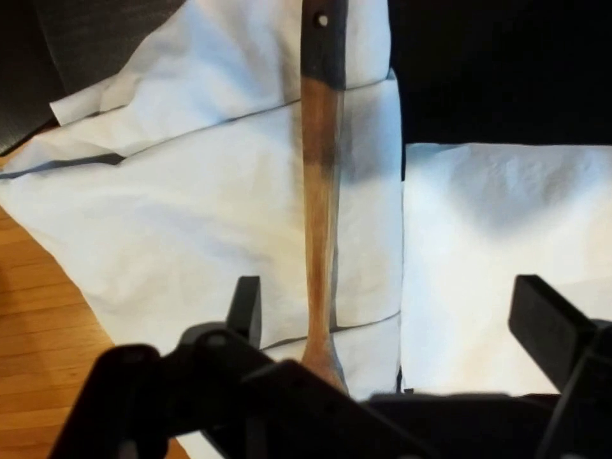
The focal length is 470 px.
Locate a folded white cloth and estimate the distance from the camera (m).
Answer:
(177,248), 0.279 m

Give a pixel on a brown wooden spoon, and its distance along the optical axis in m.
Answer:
[320, 210], 0.253 m

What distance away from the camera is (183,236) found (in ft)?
0.91

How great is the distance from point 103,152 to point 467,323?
0.24m

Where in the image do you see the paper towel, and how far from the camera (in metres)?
[540, 255], 0.285 metres

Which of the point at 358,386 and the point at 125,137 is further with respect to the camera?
the point at 358,386

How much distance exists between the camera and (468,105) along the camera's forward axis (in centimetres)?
25.9

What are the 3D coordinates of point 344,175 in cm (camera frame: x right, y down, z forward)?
(2.1, -3.0, 25.7)

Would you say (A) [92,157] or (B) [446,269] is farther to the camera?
(B) [446,269]

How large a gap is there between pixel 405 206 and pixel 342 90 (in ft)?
0.27

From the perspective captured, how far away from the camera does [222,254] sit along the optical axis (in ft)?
0.92

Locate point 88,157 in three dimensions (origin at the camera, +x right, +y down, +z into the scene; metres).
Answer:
(-0.120, -0.039, 0.256)

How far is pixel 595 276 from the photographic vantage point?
28.6 centimetres

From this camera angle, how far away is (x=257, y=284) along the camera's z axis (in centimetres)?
14.6

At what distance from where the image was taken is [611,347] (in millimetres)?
108

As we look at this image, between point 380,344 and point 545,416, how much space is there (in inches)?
8.07

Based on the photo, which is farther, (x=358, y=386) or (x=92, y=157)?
(x=358, y=386)

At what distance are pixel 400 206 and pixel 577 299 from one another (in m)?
0.13

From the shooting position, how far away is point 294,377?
0.304 ft

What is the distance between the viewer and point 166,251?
0.28 metres
